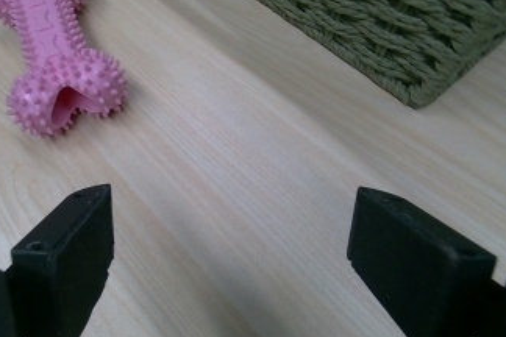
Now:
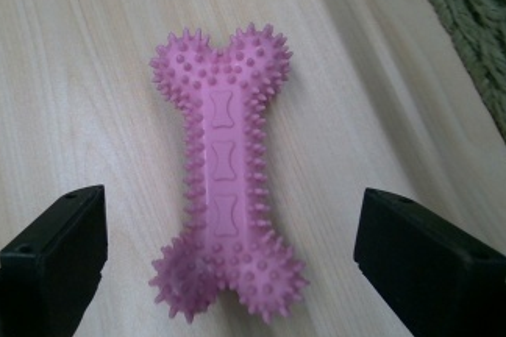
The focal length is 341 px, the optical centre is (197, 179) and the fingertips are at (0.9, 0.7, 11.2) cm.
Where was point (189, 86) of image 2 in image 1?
out of view
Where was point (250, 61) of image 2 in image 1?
out of view
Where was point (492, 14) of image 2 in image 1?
out of view
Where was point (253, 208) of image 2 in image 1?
[71, 40]
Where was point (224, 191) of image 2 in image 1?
[45, 35]
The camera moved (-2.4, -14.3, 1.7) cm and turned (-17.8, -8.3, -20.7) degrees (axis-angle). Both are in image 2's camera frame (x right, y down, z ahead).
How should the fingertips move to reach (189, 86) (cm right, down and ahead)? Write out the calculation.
In image 1: out of view, so can't triangulate
Estimated depth ≈ 13.5 cm
Right of the camera = (x − centre x) × depth ÷ focal length = (189 − 197) × 13.5 ÷ 341 = -0.3 cm
Down from the camera = (y − centre y) × depth ÷ focal length = (86 − 179) × 13.5 ÷ 341 = -3.7 cm
From the fingertips = (right, down, depth) − fingertips = (-0.3, -3.7, 13.5) − (0.9, 0.7, 11.2) = (-1.2, -4.4, 2.3) cm
Between the fingers? no
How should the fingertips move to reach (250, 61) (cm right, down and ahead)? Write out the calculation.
In image 1: out of view, so can't triangulate
Estimated depth ≈ 13.1 cm
Right of the camera = (x − centre x) × depth ÷ focal length = (250 − 197) × 13.1 ÷ 341 = 2.0 cm
Down from the camera = (y − centre y) × depth ÷ focal length = (61 − 179) × 13.1 ÷ 341 = -4.5 cm
From the fingertips = (right, down, depth) − fingertips = (2.0, -4.5, 13.1) − (0.9, 0.7, 11.2) = (1.1, -5.2, 1.9) cm
Between the fingers? no
